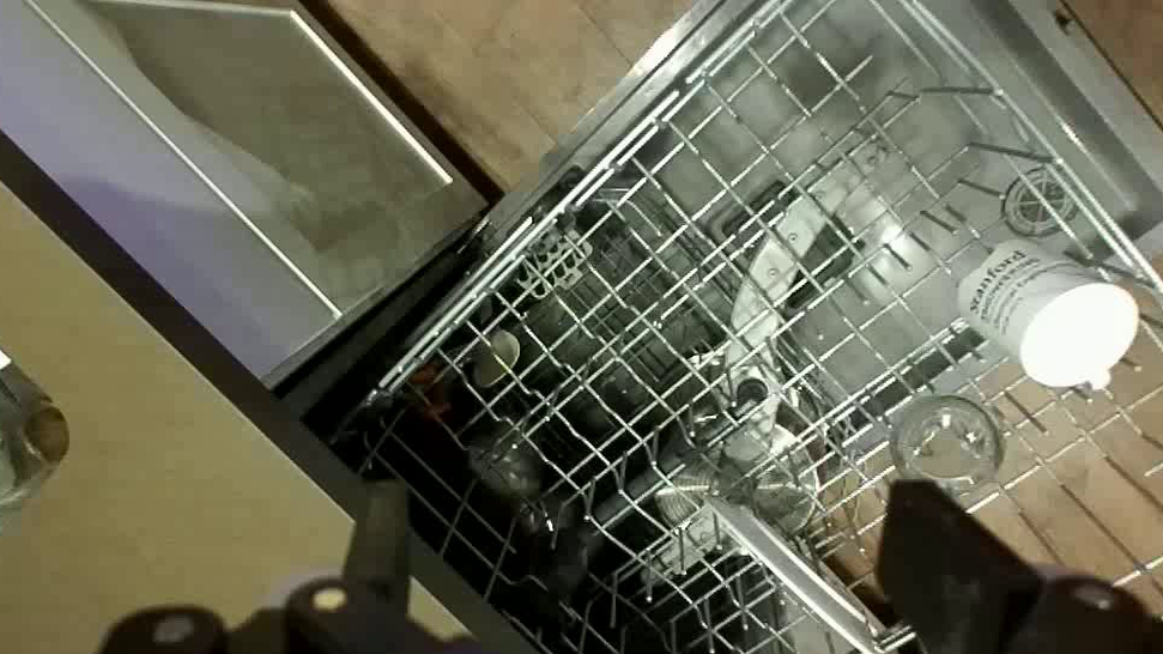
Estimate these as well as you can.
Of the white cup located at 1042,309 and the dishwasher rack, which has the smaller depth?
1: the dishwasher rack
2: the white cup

2

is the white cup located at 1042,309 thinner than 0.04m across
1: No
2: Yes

1

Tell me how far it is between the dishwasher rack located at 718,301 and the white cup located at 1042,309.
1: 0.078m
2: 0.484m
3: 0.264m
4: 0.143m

3

